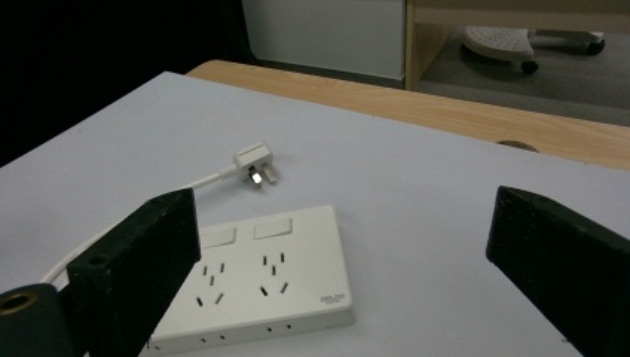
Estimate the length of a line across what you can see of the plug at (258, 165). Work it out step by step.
Real span ≈ 3.5 cm
Opposite edges: (238, 173), (271, 161)
Apparent span = sqrt((271 - 238)^2 + (173 - 161)^2) = 35 px
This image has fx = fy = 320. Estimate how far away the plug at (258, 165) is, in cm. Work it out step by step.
Depth = focal length * real span / apparent span = 320 * 3.5 / 35 = 32.0 cm
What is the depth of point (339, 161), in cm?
32.7
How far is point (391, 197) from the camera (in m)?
0.28
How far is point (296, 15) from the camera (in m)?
1.47
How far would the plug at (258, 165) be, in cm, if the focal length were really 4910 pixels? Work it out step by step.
Depth = focal length * real span / apparent span = 4910 * 3.5 / 35 = 491.0 cm
